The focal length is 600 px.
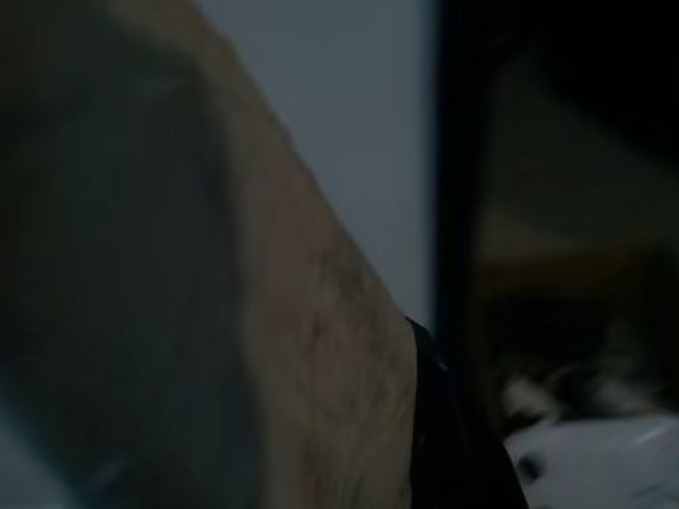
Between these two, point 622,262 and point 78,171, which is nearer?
point 78,171

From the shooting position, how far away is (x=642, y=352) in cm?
92.9

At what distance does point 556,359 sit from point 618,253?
0.179m

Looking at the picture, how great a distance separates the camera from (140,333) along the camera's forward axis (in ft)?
0.215

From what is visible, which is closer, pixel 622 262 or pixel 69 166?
pixel 69 166

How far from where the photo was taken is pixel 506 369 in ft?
2.904

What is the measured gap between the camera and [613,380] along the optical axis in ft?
2.722

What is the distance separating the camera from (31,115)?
2.46 inches

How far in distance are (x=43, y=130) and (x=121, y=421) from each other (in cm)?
3.3

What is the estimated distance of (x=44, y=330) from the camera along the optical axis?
0.195 ft

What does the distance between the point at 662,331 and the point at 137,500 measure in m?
0.980

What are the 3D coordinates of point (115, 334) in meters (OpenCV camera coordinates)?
(-0.025, 0.009, 0.064)

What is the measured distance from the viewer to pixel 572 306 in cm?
94.8

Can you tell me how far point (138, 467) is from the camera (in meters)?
0.064

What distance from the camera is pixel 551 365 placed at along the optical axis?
88.6cm

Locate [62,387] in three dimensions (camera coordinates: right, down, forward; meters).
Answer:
(-0.029, 0.014, 0.060)

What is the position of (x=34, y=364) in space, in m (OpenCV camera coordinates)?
(-0.031, 0.011, 0.059)

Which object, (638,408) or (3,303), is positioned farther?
(638,408)

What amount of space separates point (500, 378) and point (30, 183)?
2.869 ft
